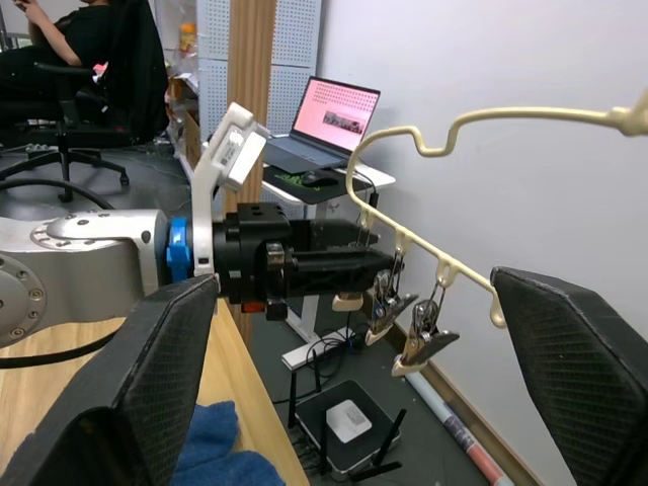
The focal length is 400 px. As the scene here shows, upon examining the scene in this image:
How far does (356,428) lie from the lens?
3.770 ft

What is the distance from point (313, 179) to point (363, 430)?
0.73 m

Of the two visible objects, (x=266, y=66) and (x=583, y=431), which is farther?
(x=266, y=66)

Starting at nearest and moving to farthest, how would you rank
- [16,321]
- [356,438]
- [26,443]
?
[26,443], [16,321], [356,438]

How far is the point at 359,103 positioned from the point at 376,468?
42.78 inches

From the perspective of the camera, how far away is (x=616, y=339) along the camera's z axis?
67 millimetres

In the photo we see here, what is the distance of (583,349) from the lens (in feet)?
0.23

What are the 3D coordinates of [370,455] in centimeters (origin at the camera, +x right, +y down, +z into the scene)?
(12.5, 58.7, 108.2)

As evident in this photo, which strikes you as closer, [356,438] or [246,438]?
[246,438]

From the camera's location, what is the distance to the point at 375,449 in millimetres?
1106

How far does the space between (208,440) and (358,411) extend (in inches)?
36.91

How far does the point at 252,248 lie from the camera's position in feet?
0.70

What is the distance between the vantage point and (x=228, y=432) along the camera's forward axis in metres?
0.36

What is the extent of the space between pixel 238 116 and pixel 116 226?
3.29 inches

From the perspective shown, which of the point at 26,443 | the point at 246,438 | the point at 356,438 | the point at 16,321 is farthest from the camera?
the point at 356,438

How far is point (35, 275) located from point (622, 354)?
0.22m

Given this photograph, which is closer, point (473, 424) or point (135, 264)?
point (135, 264)

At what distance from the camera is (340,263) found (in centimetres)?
22.1

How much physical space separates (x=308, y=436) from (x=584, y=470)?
1.16m

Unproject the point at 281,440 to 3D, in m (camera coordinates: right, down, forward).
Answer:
(-0.041, 0.191, 0.377)

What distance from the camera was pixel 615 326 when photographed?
0.07 metres

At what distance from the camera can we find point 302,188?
3.420ft

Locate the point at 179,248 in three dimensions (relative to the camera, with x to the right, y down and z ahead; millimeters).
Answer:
(-75, 4, 206)
